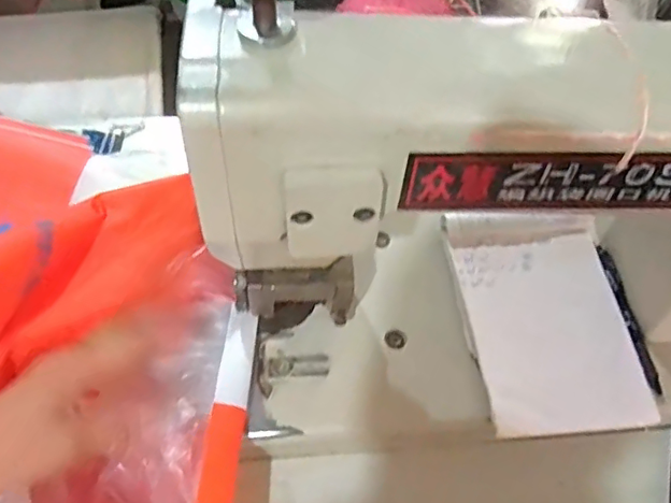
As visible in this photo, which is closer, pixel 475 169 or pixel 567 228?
pixel 475 169

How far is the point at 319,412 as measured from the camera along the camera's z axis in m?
0.438

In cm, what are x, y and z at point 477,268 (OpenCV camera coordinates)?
(12.1, 1.4, 50.5)

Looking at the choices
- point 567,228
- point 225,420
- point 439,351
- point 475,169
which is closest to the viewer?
point 475,169

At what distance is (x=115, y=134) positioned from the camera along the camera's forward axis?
63.7cm

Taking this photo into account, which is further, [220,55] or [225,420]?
[225,420]

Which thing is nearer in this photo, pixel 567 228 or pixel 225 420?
pixel 225 420

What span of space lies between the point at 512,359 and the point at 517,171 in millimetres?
197

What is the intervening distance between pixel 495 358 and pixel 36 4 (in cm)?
196.1

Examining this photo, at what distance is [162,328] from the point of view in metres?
0.459

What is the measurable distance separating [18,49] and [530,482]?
1.547 metres

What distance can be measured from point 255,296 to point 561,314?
25.1 centimetres

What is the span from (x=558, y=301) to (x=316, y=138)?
0.295 metres

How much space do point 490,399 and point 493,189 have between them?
0.606 ft

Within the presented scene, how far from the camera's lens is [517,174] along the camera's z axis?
0.319 m

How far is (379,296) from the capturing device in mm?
494

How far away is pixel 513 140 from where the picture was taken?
0.966 ft

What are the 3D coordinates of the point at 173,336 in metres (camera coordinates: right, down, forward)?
(-0.123, 0.065, 0.459)

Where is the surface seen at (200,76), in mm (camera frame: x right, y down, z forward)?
(-62, -80, 277)

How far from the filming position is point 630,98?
297 millimetres

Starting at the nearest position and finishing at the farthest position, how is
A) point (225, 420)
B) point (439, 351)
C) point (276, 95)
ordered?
point (276, 95) → point (225, 420) → point (439, 351)

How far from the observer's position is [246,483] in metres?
0.452

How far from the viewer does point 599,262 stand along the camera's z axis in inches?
20.14
